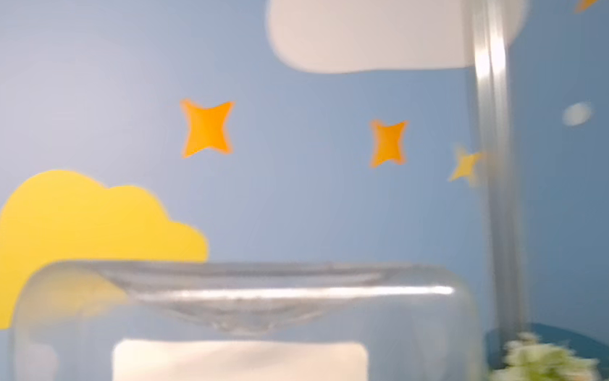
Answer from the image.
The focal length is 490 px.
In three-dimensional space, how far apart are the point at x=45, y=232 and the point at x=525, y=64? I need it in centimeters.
60.8 cm or so.
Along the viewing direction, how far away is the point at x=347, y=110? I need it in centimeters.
64.5 cm from the camera.
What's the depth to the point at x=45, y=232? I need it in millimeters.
423 mm or so.
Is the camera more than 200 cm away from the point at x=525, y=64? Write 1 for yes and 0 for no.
0
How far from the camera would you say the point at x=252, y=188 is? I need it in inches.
Approximately 22.0 in.
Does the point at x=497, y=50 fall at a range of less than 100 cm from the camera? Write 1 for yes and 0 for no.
1
